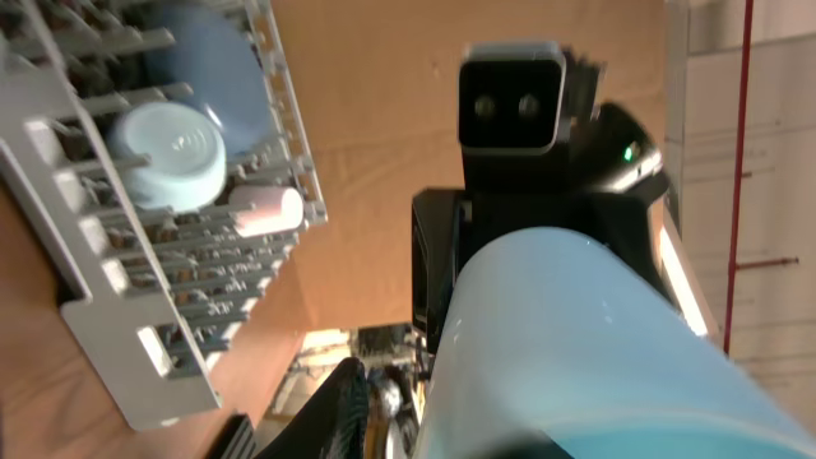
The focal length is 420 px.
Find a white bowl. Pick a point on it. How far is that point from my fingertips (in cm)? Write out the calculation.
Where the fingertips would meet: pixel (406, 376), depth ≈ 9.5 cm
White bowl: pixel (162, 131), depth ≈ 40.6 cm
Forward = object depth − fingertip depth = 40.6 − 9.5 = 31.1 cm
Right of the fingertips ≈ -24.5 cm
Down from the fingertips ≈ -13.1 cm
Straight-line distance = √(forward² + right² + down²) = √(31.1² + (-24.5)² + (-13.1)²) = 41.7 cm
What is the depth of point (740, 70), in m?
2.75
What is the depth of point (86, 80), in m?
0.41
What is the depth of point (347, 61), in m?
0.77
